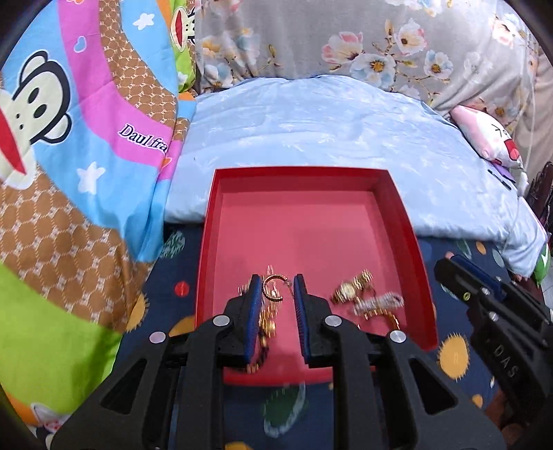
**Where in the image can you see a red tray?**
(411, 239)

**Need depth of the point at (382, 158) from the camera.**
roughly 399 millimetres

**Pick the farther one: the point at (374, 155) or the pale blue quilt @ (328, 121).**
the pale blue quilt @ (328, 121)

